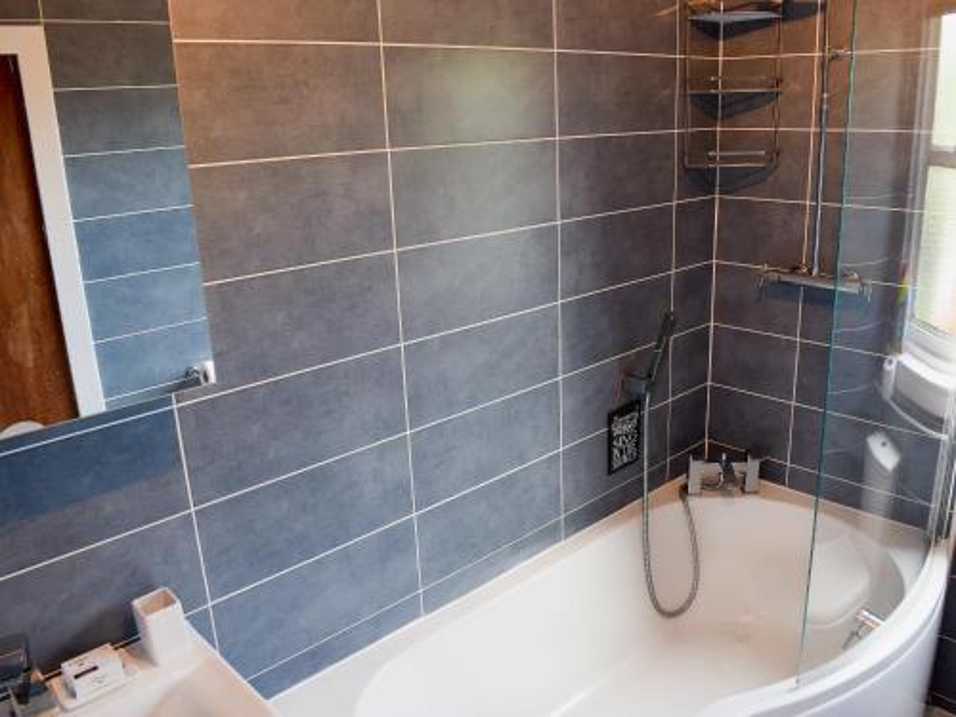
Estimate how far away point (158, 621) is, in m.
1.512
